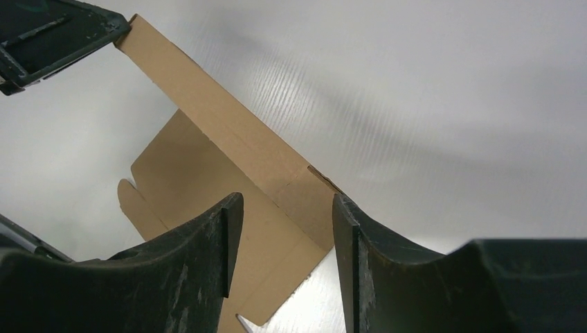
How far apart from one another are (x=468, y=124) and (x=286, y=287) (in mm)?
231

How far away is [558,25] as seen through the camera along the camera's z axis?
10.46 inches

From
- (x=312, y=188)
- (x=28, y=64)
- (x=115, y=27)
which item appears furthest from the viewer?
(x=115, y=27)

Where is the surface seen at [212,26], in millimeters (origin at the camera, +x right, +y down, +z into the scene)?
(-110, -177, 380)

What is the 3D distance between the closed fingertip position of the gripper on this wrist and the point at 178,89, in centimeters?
12.6

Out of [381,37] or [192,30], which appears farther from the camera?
[192,30]

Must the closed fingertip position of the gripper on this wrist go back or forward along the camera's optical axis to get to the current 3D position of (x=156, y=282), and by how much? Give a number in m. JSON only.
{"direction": "back", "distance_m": 0.091}

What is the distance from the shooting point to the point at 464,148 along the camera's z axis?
271 mm

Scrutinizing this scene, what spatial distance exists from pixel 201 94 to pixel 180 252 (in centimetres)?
15.2

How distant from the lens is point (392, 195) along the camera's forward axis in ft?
0.93

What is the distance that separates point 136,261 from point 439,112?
11.17 inches

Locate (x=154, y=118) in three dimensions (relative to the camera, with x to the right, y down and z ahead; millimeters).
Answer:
(-184, -60, 382)

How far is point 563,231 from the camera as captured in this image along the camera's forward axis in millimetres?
239

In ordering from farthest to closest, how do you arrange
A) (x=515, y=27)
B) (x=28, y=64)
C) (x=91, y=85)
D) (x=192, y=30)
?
(x=91, y=85) > (x=192, y=30) > (x=515, y=27) > (x=28, y=64)

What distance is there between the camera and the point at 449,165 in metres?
0.27

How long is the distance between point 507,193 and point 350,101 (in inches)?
6.44

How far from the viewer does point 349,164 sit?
0.30 meters

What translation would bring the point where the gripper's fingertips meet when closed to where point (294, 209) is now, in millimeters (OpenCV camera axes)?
(3, 7, 24)

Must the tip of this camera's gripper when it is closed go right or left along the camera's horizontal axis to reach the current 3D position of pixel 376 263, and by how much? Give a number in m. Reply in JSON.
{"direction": "right", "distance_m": 0.023}

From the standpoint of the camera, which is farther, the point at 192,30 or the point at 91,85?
the point at 91,85

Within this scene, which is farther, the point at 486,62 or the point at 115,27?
the point at 486,62

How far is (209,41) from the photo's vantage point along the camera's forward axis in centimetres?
37.8

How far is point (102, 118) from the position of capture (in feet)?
1.34

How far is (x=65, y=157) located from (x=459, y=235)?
0.50m

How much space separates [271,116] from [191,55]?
0.14 meters

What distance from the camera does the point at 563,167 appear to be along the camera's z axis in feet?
0.81

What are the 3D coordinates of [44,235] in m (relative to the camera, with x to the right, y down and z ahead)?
(-0.346, 0.095, 0.403)
